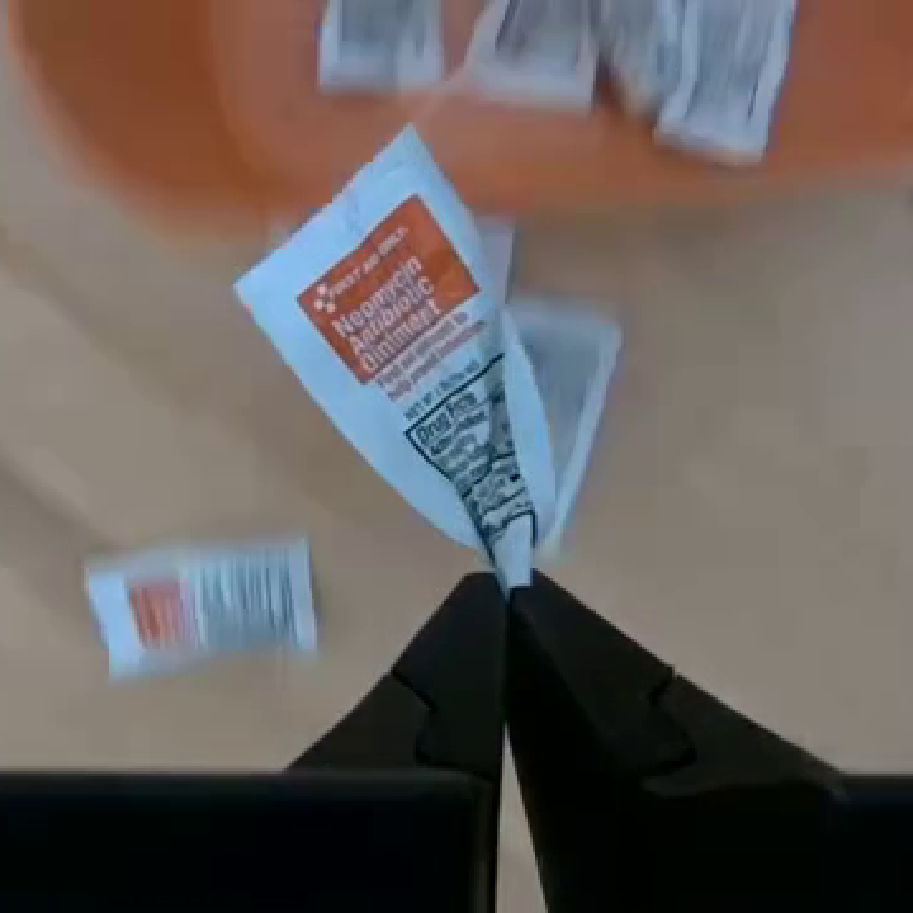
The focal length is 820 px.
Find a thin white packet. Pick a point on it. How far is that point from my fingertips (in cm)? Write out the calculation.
Where the fingertips would meet: at (496, 599), depth: about 10.9 cm
Thin white packet: at (371, 300), depth: about 10.6 cm
Forward = object depth - fingertip depth = 10.6 - 10.9 = -0.3 cm
Right of the fingertips: about -1.6 cm
Down from the fingertips: about -3.9 cm
Straight-line distance = sqrt(forward^2 + right^2 + down^2) = sqrt((-0.3)^2 + (-1.6)^2 + (-3.9)^2) = 4.2 cm
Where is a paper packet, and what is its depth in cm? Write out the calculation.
Location: (366, 49)
Edge pixels: (320, 45), (442, 45)
Size in the image = 442 - 320 = 122 px
Real size: about 2.9 cm
Distance = focal length * real size / size in the image = 820 * 2.9 / 122 = 19.5 cm
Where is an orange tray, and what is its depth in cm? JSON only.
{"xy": [173, 79], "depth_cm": 19.4}
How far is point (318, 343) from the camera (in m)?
0.106
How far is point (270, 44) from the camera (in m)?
0.198
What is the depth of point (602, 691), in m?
0.070
